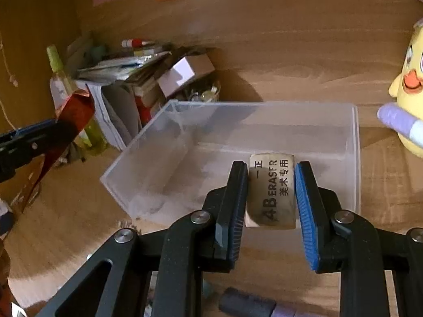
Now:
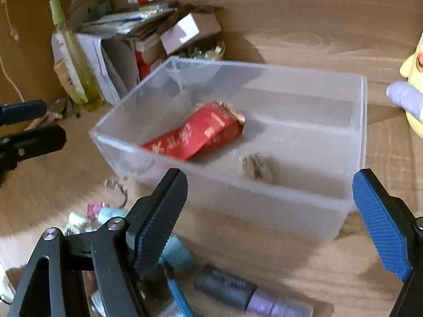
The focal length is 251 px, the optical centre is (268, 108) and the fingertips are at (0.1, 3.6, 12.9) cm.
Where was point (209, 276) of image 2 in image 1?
[233, 296]
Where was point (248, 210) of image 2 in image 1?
[258, 239]
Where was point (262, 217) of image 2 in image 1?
[271, 244]
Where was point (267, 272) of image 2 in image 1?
[282, 293]
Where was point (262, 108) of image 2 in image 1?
[261, 142]
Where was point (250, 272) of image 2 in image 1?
[267, 294]
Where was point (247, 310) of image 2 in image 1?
out of view
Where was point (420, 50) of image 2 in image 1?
[405, 72]
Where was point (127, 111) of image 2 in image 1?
[133, 154]
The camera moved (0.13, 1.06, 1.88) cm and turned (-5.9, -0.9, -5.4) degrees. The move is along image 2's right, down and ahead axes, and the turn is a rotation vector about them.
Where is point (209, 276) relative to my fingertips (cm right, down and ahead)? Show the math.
Match in image 1: (233, 296)
Lens distortion: too large to triangulate
Depth: about 15.2 cm
Right of the camera: about -4.3 cm
Down from the camera: about 12.5 cm
Offset = (right, down, depth) - fingertips = (-4.3, 12.5, 15.2) - (0.1, 3.6, 12.9) = (-4.4, 8.9, 2.3) cm
Would closing now pinch that exact spot? no
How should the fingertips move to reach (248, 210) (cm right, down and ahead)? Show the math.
Match in image 1: (258, 239)
Lens distortion: too large to triangulate
Depth: about 19.4 cm
Right of the camera: about -1.6 cm
Down from the camera: about 8.4 cm
Offset = (right, down, depth) - fingertips = (-1.6, 8.4, 19.4) - (0.1, 3.6, 12.9) = (-1.7, 4.8, 6.5) cm
Would closing now pinch that exact spot? no
